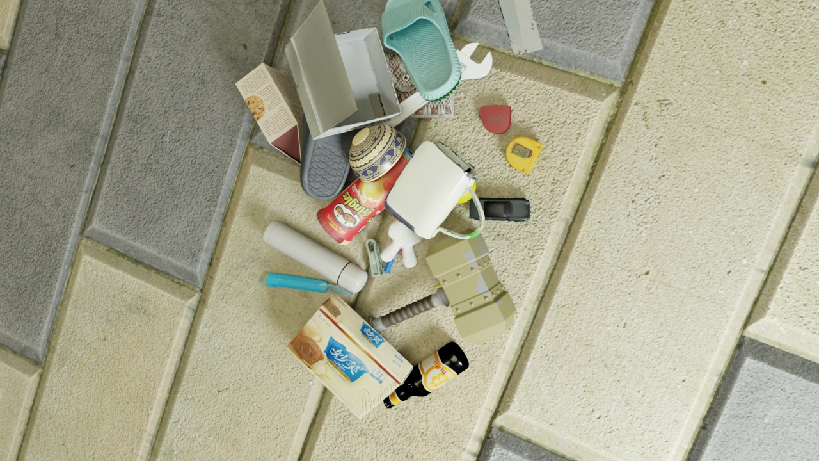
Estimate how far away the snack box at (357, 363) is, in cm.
112.1
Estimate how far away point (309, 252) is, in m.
1.144
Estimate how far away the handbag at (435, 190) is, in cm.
102.5
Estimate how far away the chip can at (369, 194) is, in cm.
112.0
